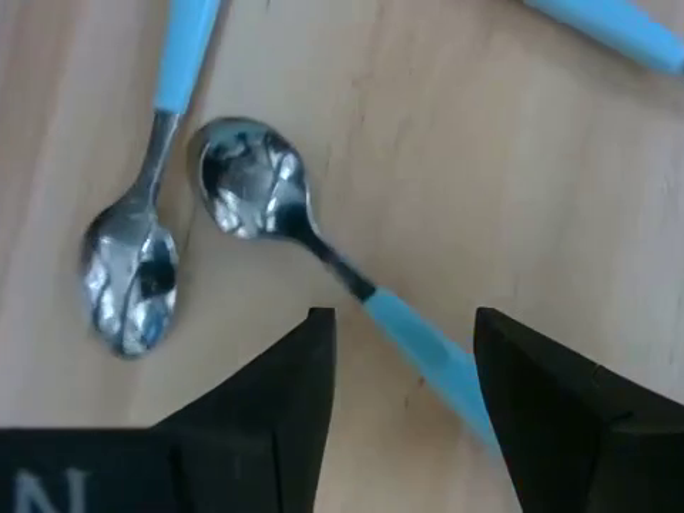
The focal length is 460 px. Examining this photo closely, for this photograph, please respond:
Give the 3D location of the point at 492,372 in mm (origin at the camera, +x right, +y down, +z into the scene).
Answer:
(31, 24, 93)

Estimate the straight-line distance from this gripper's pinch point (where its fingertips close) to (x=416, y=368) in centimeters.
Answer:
2.0

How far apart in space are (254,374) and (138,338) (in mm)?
70

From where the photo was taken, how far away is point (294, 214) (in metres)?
0.12

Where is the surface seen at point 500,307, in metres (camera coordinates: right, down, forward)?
(0.043, 0.014, 0.123)

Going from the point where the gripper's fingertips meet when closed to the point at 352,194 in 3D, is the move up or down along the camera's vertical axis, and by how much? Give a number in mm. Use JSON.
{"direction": "up", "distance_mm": 35}

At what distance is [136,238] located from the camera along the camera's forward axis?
0.415 ft

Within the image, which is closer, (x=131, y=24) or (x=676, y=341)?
(x=676, y=341)

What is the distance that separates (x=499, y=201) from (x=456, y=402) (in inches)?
2.17

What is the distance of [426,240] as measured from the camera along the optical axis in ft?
0.42

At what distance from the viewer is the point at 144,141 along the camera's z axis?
137 millimetres

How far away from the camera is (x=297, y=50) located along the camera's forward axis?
0.13m

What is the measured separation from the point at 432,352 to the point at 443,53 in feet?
0.27

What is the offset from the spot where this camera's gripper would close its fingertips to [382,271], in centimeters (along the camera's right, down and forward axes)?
(-0.6, -1.3, 1.9)

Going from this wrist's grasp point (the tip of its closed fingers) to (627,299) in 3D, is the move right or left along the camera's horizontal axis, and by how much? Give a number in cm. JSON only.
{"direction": "right", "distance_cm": 5.9}

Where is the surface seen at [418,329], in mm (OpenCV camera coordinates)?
(20, 19, 121)

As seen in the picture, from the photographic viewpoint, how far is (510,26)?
12.8cm

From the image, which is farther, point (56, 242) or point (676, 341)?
point (56, 242)

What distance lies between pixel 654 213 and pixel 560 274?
0.03 metres

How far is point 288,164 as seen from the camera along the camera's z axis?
126 millimetres

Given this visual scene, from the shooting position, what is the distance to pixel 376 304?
0.12 meters

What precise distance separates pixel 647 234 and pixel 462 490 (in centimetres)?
8.5

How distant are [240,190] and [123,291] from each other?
0.135ft

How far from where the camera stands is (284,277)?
13.0 cm
